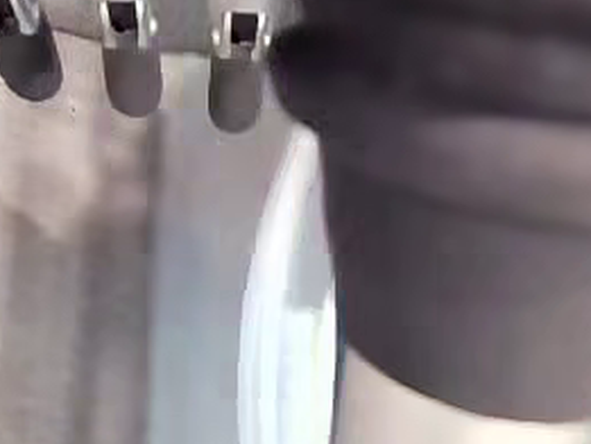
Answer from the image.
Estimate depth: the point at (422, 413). About 6.9 cm from the camera.
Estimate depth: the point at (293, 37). About 6.3 cm from the camera.
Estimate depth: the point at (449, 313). About 6.3 cm from the camera.
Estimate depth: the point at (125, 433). About 55.8 cm from the camera.
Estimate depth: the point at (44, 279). About 55.0 cm from the camera.
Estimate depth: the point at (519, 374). About 6.4 cm from the camera.
